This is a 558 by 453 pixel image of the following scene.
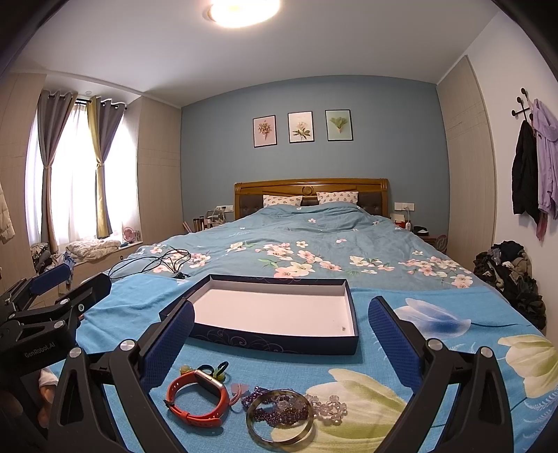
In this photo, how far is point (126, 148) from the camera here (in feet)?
6.64

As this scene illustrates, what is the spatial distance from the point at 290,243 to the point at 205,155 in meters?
2.29

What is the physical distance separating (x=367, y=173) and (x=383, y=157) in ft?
0.90

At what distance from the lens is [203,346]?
10.43 inches

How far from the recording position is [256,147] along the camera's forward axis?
2459 millimetres

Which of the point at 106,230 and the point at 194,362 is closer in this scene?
the point at 194,362

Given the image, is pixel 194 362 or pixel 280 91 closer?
pixel 194 362

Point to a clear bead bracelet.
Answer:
(329, 407)

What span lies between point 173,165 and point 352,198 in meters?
2.42

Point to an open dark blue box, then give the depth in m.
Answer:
(276,340), 0.251 m

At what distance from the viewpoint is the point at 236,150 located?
8.315 feet

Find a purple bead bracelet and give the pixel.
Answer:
(279, 411)

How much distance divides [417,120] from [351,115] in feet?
2.73

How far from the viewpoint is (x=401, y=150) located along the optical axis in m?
2.01

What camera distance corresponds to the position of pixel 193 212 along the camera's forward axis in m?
2.91

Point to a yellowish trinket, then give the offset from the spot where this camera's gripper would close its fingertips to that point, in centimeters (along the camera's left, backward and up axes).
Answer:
[185,370], offset (11.4, -7.5, -11.8)

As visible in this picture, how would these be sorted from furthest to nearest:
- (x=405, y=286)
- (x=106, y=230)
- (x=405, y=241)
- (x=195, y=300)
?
(x=106, y=230) > (x=405, y=241) > (x=405, y=286) > (x=195, y=300)

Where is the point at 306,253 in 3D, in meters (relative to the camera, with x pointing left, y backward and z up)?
(-0.115, -0.947, -0.054)

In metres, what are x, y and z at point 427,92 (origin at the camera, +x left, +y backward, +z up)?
(-1.832, -1.698, 1.859)

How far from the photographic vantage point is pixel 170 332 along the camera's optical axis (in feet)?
0.26

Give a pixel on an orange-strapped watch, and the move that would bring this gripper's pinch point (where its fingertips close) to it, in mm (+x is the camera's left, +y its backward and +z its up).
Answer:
(196, 398), offset (91, -42, -133)

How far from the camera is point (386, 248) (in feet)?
3.37
